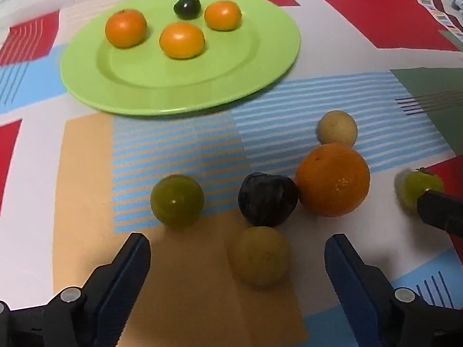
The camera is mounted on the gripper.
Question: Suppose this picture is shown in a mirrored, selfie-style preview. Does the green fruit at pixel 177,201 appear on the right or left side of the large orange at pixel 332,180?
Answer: right

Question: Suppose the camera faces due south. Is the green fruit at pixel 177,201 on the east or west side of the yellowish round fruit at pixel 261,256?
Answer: east

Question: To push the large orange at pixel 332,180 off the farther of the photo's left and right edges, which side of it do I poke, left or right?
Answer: right

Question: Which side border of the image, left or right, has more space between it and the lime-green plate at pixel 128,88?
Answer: right

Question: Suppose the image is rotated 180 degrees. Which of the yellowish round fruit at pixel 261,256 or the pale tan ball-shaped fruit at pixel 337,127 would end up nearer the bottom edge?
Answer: the pale tan ball-shaped fruit

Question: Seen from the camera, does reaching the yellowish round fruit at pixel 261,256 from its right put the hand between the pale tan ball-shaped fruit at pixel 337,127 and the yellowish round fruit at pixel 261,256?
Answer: yes

